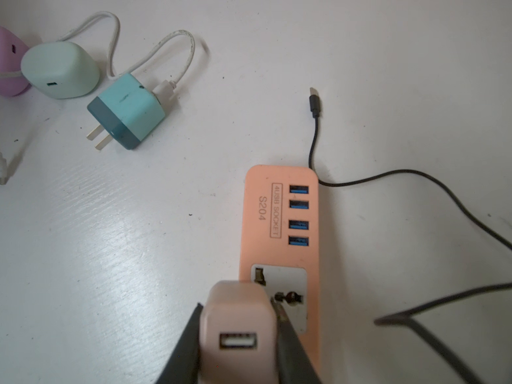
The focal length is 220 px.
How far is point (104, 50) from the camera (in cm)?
22.4
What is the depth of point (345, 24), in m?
0.209
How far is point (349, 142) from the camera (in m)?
0.182
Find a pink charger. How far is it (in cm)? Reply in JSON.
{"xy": [236, 327], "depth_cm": 7.1}
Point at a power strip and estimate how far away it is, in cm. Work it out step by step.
Location: (276, 191)
Opposite edges: (239, 268), (318, 267)
Apparent span = √((318 - 239)² + (268 - 267)²) = 79 px
Actual span ≈ 4.9 cm
Distance from the camera = focal length · actual span / apparent span = 220 · 4.9 / 79 = 13.6 cm
